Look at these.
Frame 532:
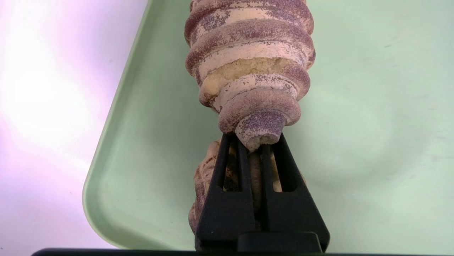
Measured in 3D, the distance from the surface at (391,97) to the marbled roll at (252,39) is 116 millimetres.
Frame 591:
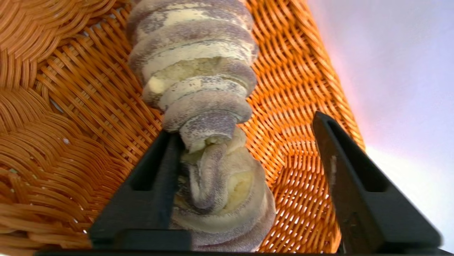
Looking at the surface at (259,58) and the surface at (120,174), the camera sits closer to the surface at (120,174).
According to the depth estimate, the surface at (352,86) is 216 millimetres from the camera.
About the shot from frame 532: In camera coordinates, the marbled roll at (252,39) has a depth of 92 millimetres.
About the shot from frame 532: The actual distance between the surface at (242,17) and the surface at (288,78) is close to 31 millimetres.
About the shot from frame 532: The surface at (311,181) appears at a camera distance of 160 millimetres.
